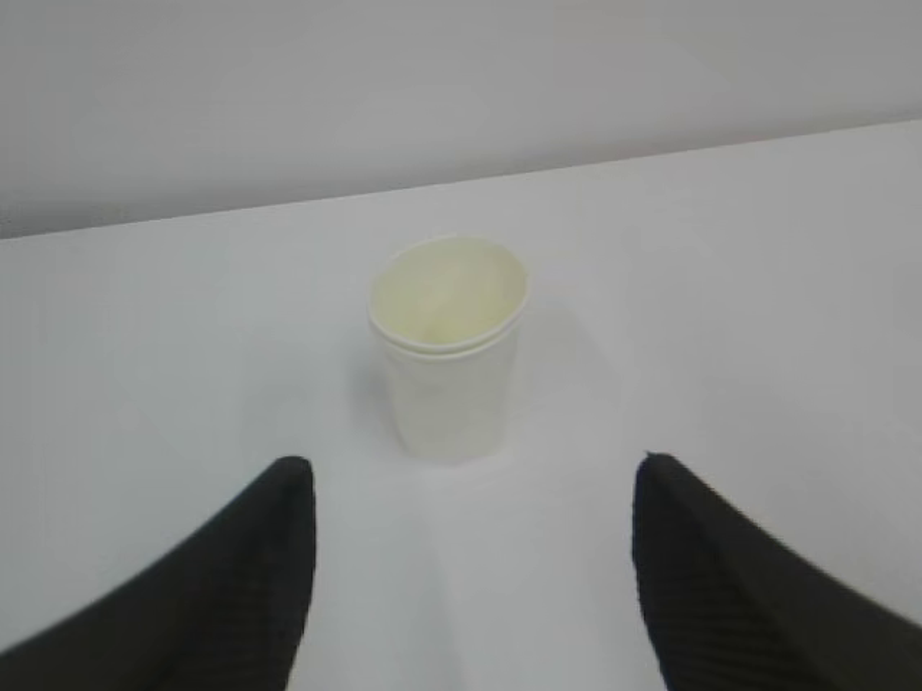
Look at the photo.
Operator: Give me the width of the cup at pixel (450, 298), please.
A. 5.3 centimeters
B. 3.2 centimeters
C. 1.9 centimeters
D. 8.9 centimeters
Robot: A
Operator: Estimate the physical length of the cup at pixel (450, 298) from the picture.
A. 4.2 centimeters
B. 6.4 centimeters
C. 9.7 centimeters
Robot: C
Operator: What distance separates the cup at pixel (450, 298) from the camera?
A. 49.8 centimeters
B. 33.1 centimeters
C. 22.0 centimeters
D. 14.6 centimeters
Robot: B
